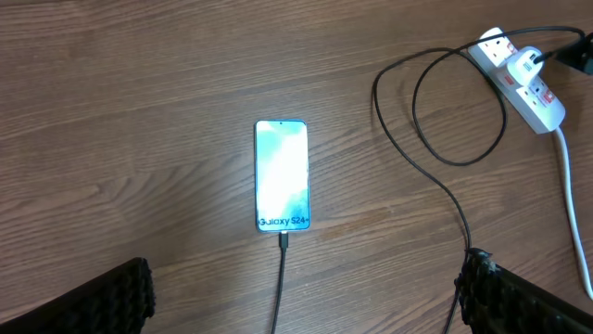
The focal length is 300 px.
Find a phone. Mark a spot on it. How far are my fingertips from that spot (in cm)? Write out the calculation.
Where the fingertips would meet: pixel (294, 274), depth: about 9.5 cm
Phone: pixel (283, 205), depth: about 42.4 cm
Forward = object depth - fingertip depth = 42.4 - 9.5 = 32.9 cm
Right of the fingertips: about -1.9 cm
Down from the fingertips: about 2.0 cm
Straight-line distance = sqrt(forward^2 + right^2 + down^2) = sqrt(32.9^2 + (-1.9)^2 + 2.0^2) = 33.0 cm
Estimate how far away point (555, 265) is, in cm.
51.7
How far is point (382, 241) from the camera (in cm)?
45.8
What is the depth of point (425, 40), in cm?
51.6
